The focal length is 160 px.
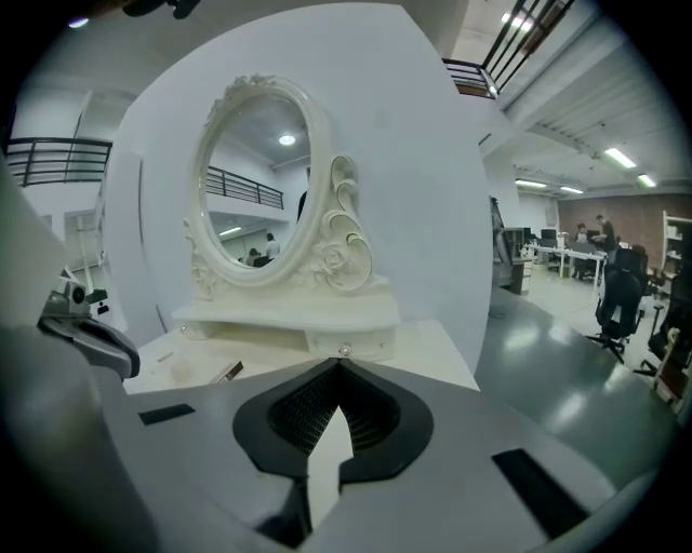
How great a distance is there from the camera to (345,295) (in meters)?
0.389

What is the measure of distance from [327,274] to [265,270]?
17.4 cm

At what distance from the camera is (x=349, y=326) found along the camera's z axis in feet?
0.865

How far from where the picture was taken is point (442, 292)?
37.0 cm

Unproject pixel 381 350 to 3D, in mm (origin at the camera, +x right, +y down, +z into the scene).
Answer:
(71, 131, 278)

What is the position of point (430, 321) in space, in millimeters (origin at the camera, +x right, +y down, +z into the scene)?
(228, 111, 383)

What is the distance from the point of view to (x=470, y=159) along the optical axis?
0.291 m

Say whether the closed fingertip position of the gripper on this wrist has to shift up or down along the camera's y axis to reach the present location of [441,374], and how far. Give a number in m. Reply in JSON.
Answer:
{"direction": "down", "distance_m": 0.104}

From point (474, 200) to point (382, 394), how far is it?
1.525 ft

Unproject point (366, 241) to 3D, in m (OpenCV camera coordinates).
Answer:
(0.052, -0.080, 0.346)

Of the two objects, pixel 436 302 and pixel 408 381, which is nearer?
pixel 408 381

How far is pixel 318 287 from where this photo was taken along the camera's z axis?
405 mm

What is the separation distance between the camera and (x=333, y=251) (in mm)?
364

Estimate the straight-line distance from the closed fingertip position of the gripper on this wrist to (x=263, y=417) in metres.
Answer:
0.067

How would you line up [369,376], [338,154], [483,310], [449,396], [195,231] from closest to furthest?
[449,396] < [369,376] < [338,154] < [483,310] < [195,231]

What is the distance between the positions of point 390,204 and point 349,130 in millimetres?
208

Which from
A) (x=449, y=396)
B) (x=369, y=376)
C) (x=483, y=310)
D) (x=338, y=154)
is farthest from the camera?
(x=483, y=310)

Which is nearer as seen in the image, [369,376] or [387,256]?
[369,376]

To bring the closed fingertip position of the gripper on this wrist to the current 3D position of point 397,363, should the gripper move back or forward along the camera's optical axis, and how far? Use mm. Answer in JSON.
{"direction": "forward", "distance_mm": 162}

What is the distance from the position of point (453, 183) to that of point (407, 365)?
41.5 cm

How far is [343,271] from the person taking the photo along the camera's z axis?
372mm

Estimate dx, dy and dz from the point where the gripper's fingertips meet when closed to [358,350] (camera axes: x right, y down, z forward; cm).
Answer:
(3.6, 7.7, 17.2)

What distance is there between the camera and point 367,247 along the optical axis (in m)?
0.349

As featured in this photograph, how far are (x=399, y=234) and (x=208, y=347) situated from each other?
60.2cm

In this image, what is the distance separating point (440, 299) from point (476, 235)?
185mm

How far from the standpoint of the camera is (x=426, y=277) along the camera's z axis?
1.198 feet

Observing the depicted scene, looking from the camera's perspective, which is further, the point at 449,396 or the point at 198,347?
the point at 198,347
